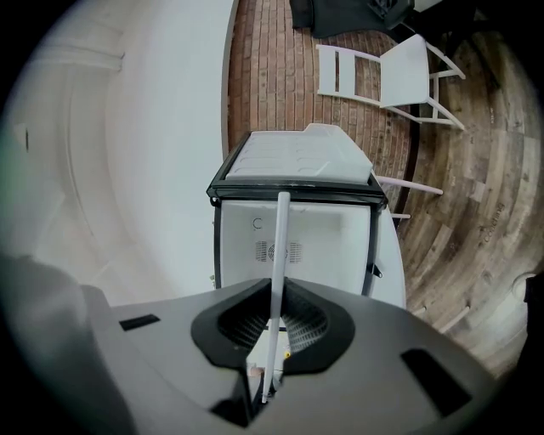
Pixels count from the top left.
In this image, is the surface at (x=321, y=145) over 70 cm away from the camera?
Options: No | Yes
No
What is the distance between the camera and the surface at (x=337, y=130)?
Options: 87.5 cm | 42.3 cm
42.3 cm
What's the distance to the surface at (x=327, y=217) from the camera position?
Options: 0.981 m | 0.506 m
0.506 m
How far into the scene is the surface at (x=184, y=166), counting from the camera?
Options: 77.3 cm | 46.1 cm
77.3 cm
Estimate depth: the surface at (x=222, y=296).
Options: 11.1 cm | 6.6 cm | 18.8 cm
6.6 cm
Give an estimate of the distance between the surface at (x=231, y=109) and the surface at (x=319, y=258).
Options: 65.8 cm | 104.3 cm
104.3 cm
